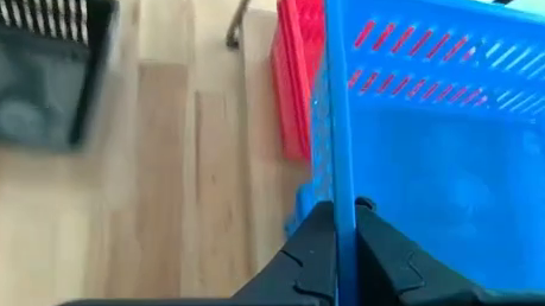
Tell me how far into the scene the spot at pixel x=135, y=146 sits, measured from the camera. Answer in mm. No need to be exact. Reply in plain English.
It's about 296 mm away.
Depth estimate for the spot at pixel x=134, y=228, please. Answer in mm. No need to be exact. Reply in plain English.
Depth: 282 mm.
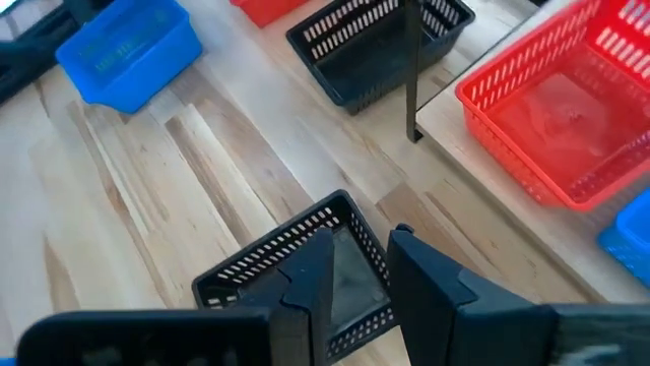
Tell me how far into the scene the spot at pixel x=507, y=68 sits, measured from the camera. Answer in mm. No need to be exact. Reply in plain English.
It's about 249 mm away.
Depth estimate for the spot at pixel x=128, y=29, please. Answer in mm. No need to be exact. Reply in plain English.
Depth: 437 mm.
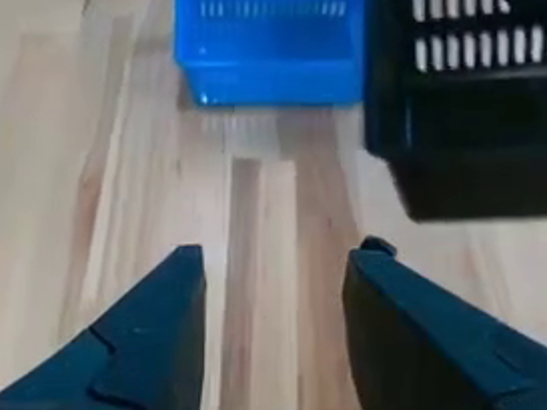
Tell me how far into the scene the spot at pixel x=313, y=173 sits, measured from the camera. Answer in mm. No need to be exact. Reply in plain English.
It's about 453 mm away.
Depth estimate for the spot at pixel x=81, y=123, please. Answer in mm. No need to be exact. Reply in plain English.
Depth: 459 mm.
